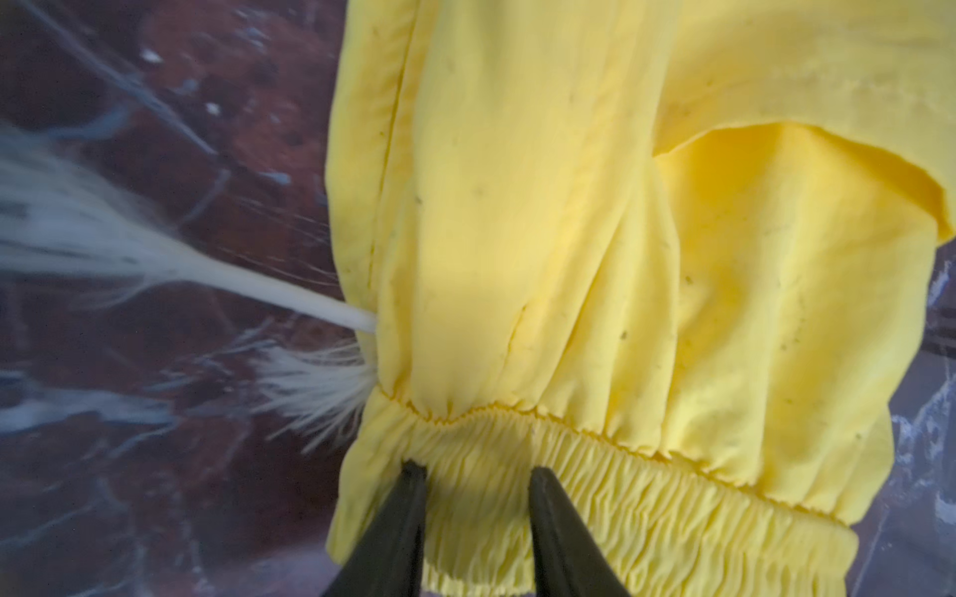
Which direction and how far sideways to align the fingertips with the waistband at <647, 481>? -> 54 mm right.
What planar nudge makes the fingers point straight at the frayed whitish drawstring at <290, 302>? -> Slide 53 mm left and 44 mm up.
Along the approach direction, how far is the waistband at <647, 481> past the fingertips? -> 7 mm forward.
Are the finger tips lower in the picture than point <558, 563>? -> No.
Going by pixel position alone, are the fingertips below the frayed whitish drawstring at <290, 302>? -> Yes.
